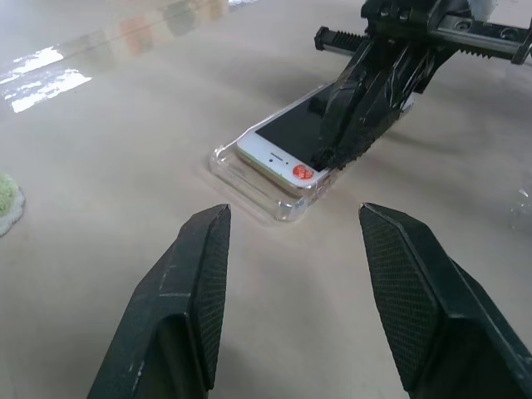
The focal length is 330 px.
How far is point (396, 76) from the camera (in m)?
0.160
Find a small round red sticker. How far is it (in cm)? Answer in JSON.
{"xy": [302, 172], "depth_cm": 16.8}
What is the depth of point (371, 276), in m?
0.099
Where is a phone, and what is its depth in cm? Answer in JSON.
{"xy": [279, 145], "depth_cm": 17.8}
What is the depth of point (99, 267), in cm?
13.9
